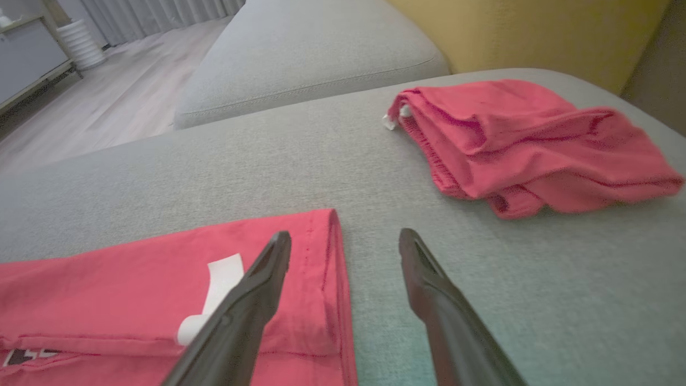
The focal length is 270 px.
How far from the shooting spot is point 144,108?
1509mm

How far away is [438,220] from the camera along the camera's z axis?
7.22 inches

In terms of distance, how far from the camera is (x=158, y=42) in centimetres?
274.5

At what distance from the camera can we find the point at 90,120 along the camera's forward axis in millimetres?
1530

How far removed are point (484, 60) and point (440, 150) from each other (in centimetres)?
38.9

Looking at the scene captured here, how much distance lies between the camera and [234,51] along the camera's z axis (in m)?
0.623

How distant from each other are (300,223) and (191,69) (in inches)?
83.45

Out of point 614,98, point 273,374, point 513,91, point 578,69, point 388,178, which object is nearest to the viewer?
point 273,374

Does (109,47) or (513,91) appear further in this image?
(109,47)

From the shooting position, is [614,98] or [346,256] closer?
[346,256]

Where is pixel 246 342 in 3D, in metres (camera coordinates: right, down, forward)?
(-0.024, 0.037, 0.065)

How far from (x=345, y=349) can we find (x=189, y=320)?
7.9 centimetres

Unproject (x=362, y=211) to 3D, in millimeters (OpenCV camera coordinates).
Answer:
(14, 13, 197)

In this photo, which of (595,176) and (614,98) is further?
(614,98)

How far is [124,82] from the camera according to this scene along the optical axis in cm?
194.0

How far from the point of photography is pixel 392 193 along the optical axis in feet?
0.675

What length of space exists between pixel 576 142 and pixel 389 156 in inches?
4.96

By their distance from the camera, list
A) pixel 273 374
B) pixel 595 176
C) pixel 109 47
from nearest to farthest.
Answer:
pixel 273 374 < pixel 595 176 < pixel 109 47

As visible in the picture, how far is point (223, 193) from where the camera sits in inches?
9.09

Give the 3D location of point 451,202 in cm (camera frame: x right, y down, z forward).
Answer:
(7.7, 0.7, 19.3)

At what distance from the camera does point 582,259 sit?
0.153 meters

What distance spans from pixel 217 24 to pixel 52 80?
1.537 m

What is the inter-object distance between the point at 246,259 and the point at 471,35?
520mm
